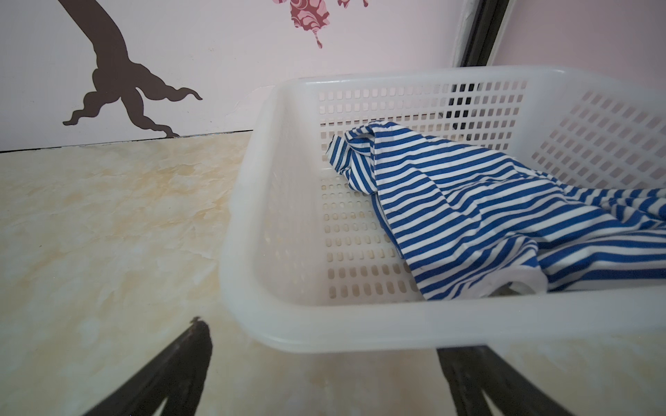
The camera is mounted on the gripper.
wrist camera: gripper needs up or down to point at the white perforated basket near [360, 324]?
up
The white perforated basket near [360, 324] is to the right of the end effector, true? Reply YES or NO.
YES
